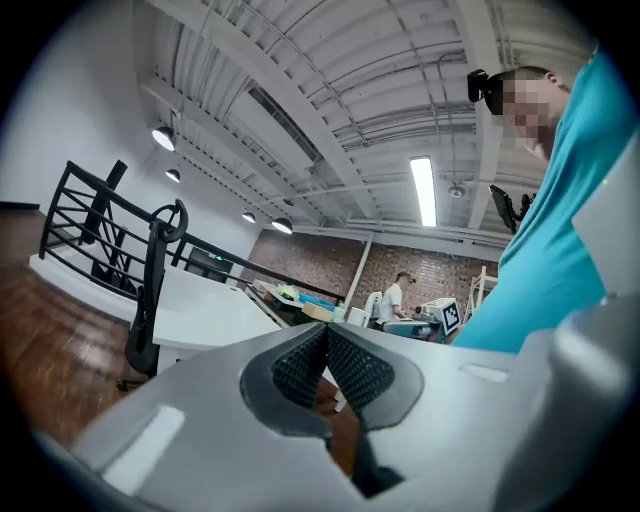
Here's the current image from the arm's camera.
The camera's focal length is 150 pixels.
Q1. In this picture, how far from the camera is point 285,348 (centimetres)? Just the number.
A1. 7.2

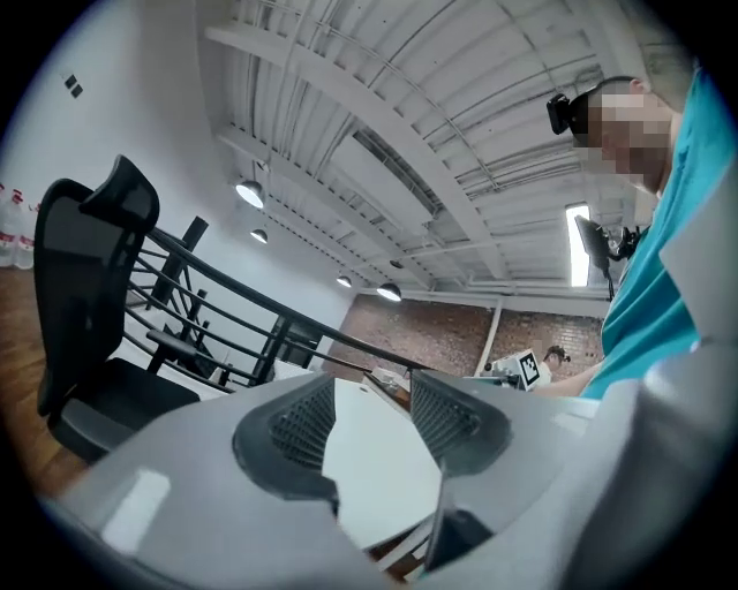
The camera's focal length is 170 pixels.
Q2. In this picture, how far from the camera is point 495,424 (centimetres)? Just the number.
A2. 4.6

